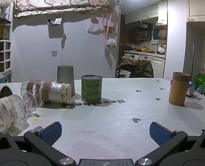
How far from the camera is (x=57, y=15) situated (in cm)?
114.7

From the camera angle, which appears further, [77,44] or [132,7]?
[132,7]

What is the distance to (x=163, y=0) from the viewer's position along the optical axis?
6.277 ft

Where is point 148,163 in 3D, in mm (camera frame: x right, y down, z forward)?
(23, 41, 55)

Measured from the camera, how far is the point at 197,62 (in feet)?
5.852

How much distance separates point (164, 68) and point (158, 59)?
24.8cm

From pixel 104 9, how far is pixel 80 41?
420 millimetres

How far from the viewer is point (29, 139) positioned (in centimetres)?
7.7

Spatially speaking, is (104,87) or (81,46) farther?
(81,46)

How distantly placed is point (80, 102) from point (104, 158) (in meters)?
0.260

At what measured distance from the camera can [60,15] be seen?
115.9cm

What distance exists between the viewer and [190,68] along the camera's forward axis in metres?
1.751

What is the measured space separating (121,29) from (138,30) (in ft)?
1.638

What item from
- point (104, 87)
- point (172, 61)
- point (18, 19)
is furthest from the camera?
point (172, 61)

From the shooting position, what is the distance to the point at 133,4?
8.026 ft

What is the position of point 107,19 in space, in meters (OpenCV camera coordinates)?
(0.049, -0.677, 1.296)

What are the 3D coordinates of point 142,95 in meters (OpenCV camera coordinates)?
(0.170, 0.054, 0.544)

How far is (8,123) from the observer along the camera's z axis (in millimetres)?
237

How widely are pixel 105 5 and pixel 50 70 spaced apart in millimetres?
869

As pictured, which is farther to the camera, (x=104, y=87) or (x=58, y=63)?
(x=58, y=63)

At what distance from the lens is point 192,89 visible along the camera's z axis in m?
0.553

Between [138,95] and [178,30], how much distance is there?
1793mm

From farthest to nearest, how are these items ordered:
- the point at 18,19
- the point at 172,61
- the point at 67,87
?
the point at 172,61 → the point at 18,19 → the point at 67,87
